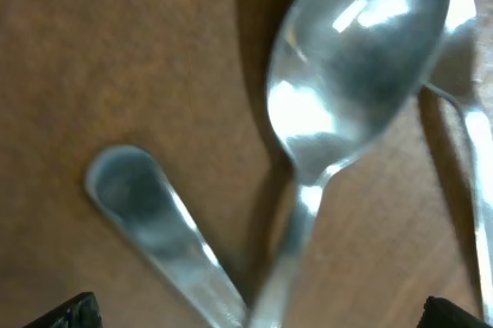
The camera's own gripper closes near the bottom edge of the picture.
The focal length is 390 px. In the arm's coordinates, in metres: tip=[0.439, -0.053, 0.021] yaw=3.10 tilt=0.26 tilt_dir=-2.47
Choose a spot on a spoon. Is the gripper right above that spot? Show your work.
Spoon: pixel (129, 190)
Spot straight below the gripper: (242, 261)
Offset right in the image ≈ -0.031 m
Offset up in the image ≈ 0.025 m
Image right, in the arm's axes = (cos(yaw), sin(yaw)) = (cos(3.10), sin(3.10)) = (-0.999, 0.042)
Image up, in the arm's axes = (-sin(yaw), cos(yaw)) = (-0.042, -0.999)
Move = offset right × image right + offset up × image up = -0.031 × (-0.999, 0.042) + 0.025 × (-0.042, -0.999) = (0.030, -0.026) m
Target = tip + move = (0.439, -0.053) + (0.030, -0.026) = (0.469, -0.079) m
Length of the move = √(0.030² + (-0.026)²) = 0.040 m
Lined up (within 0.02 m)? 0.040 ≥ 0.02, so no
